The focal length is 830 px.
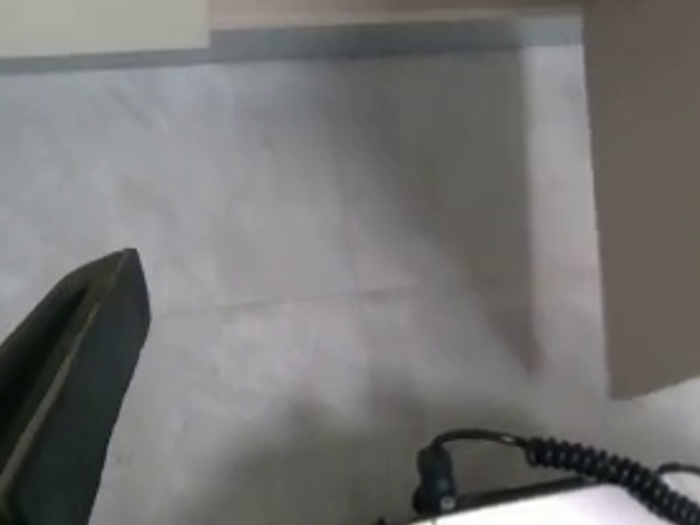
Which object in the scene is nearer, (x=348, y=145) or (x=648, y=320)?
(x=648, y=320)

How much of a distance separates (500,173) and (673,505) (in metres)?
0.444

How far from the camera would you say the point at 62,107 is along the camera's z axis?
853 millimetres

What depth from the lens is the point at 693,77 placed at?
0.670m

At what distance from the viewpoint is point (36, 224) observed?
2.684 ft

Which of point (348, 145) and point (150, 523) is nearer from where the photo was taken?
point (150, 523)

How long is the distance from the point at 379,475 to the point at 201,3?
0.456 meters

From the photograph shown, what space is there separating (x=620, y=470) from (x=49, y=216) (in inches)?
22.81

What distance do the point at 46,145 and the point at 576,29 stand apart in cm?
56.0

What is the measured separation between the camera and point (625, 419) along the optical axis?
84.1 centimetres

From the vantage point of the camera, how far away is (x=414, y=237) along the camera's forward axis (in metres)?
0.871

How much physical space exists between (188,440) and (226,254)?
0.613 feet

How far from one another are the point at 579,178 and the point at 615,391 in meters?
0.257

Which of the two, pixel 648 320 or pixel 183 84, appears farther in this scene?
pixel 183 84

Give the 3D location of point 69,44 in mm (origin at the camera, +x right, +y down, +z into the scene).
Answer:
(-238, -185, 727)

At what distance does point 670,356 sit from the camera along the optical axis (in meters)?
0.702

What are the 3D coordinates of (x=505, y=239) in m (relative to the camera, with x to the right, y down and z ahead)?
(0.169, -0.024, 0.886)

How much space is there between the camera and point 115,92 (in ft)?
2.843

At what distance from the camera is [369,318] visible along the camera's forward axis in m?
0.837

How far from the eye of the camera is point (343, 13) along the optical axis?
2.635ft

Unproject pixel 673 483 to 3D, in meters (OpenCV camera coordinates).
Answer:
(0.231, 0.157, 0.565)
